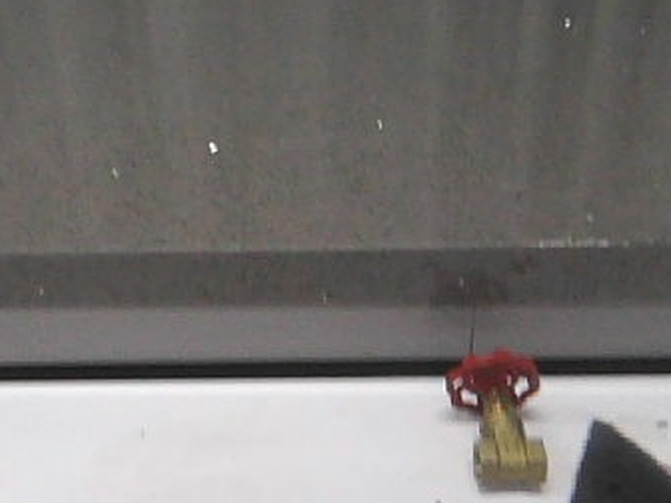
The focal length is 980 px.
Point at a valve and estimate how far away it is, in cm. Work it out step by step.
Location: (490, 386)
Opposite edges: (490, 357), (503, 488)
Size in pixels = sqrt((503 - 490)^2 + (488 - 357)^2) = 132 px
Actual size: about 7.1 cm
Depth = focal length * actual size / size in pixels = 980 * 7.1 / 132 = 52.7 cm
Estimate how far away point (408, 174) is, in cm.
63.2
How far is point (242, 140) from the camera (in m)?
0.70
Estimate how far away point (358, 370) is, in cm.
60.9
